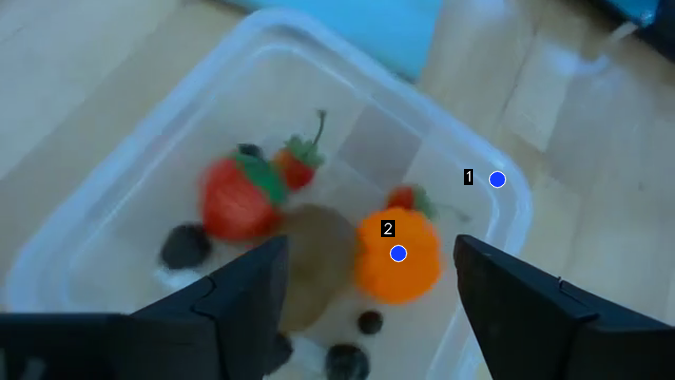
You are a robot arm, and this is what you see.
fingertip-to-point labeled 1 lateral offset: Right by 114 millimetres
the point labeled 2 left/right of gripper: Right
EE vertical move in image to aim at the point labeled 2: Down
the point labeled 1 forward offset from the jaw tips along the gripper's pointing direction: 162 millimetres
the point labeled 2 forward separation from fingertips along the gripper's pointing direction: 67 millimetres
